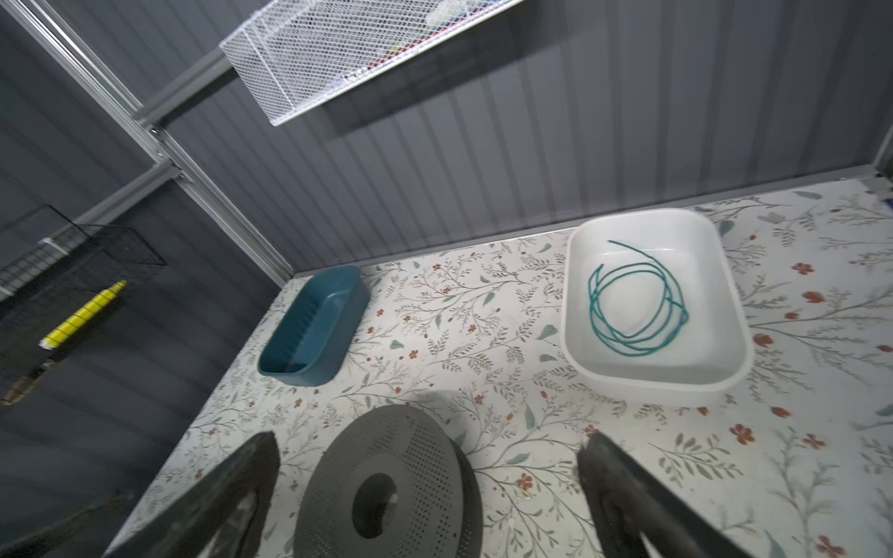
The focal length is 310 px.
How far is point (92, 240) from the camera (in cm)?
58.6
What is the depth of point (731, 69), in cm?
39.7
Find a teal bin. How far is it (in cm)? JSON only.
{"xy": [305, 351], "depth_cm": 65.2}
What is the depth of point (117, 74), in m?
0.629
